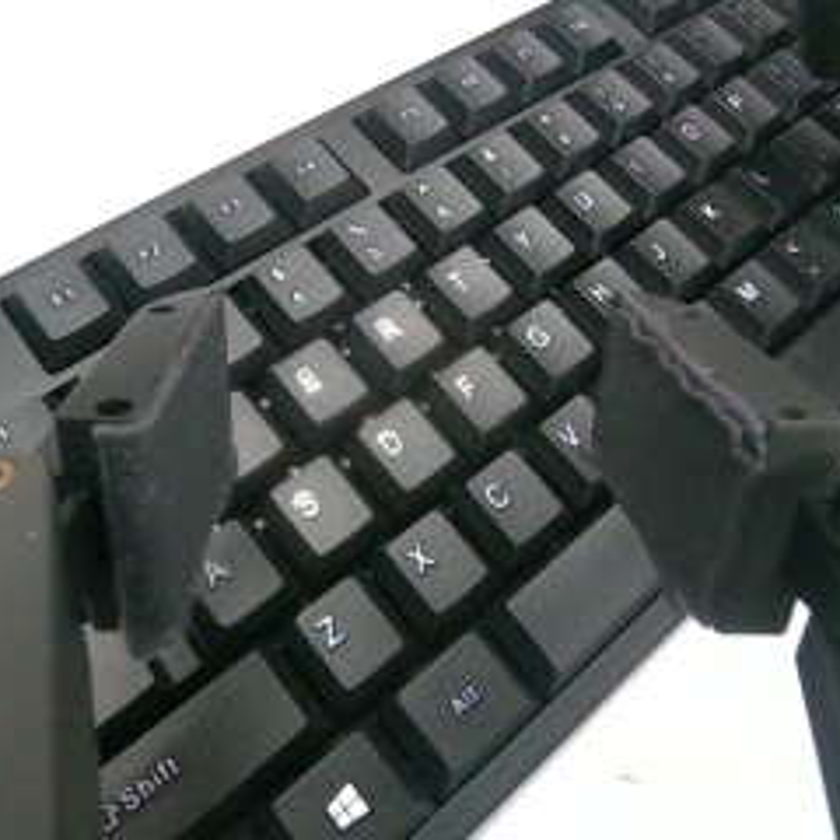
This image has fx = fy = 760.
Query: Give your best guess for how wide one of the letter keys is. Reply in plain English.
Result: In reality, one of the letter keys is 1.5cm wide.
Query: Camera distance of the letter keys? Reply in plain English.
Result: The letter keys sit 14.4cm from the camera.
